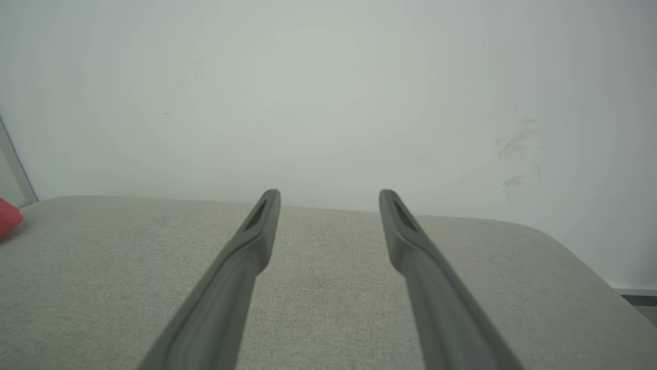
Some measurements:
* **est. distance the surface at <595, 179> to the pale wall at <328, 92>:** 26 inches
* **camera range to the surface at <182, 79>:** 24 inches
* **the pale wall at <328, 92> distance to camera:** 22 inches
* **the surface at <379, 36> distance from lens:** 20 inches
* **the surface at <288, 147> camera depth:** 25 inches
* **d(the surface at <162, 19>, the surface at <345, 47>):** 17 inches
* **the surface at <345, 47>/the surface at <149, 133> closer to camera:** the surface at <345, 47>
